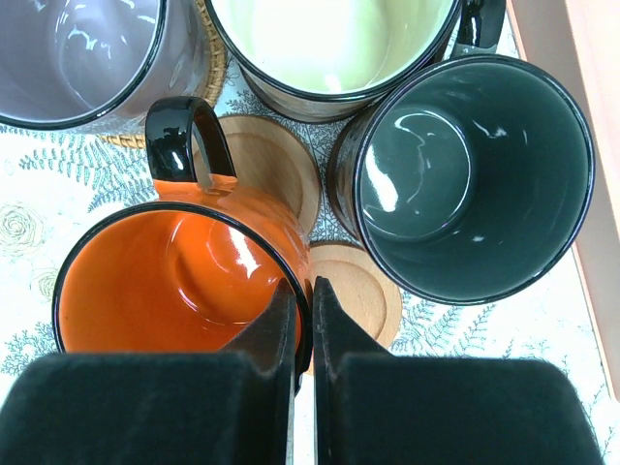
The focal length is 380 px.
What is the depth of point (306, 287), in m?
0.13
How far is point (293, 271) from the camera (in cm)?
12.1
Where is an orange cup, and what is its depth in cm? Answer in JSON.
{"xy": [170, 275], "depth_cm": 17.6}
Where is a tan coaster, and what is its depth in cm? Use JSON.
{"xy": [369, 297], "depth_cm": 23.9}
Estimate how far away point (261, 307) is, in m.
0.19
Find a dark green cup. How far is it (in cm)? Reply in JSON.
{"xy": [461, 178], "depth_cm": 21.7}
